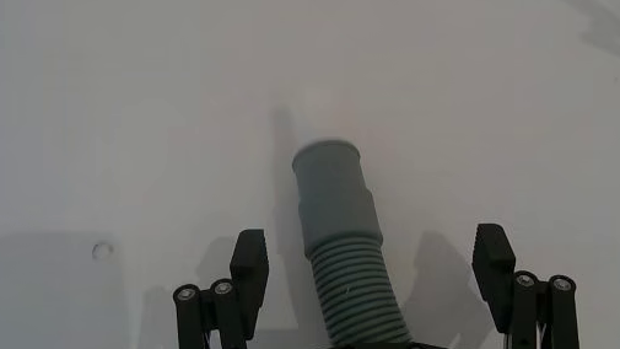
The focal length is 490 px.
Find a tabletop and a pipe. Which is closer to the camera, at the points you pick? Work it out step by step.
Tabletop: pixel (113, 75), depth ≈ 20.3 cm
Pipe: pixel (355, 289), depth ≈ 15.4 cm
Compare the depths: 15.4 < 20.3
Closer to the camera: pipe
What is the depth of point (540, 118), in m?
0.217
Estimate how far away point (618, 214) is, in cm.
20.1
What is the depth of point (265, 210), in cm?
18.6
